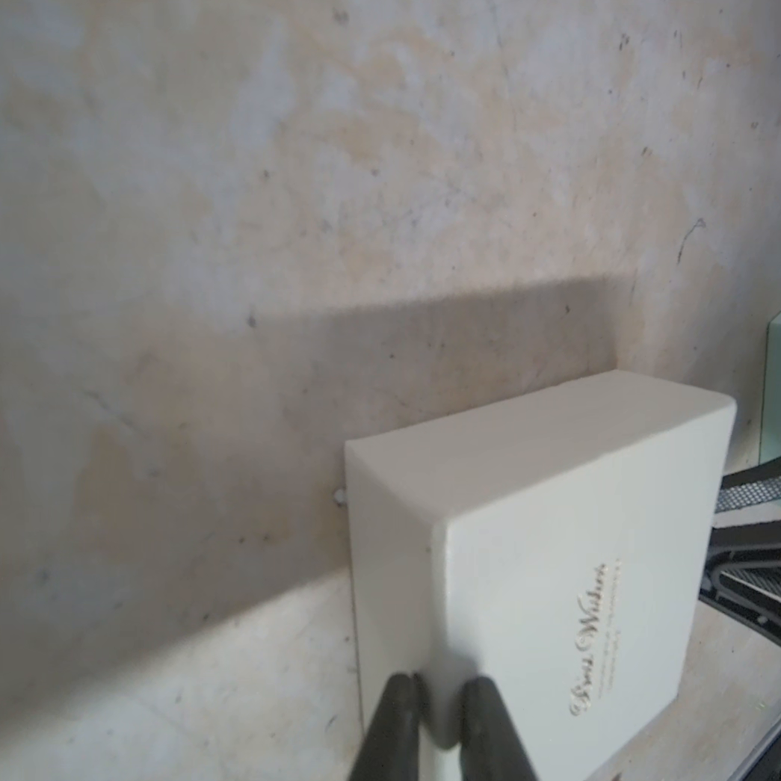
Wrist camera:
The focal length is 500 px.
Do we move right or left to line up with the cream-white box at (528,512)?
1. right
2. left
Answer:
1.
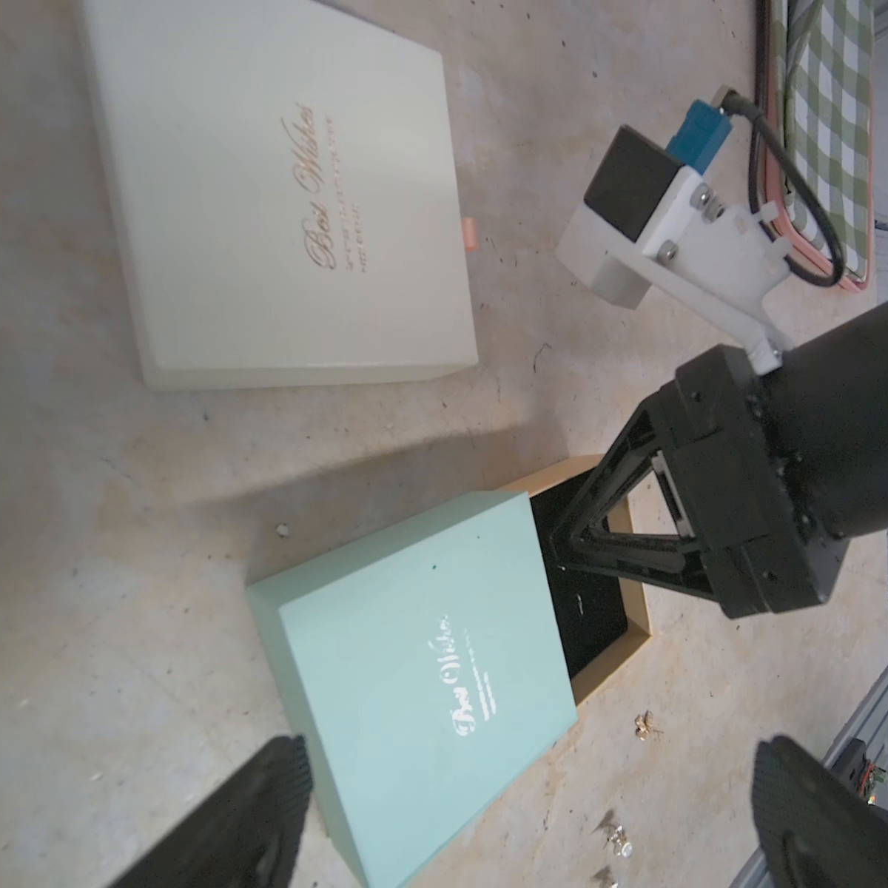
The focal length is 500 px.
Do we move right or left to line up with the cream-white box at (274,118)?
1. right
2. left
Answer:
2.
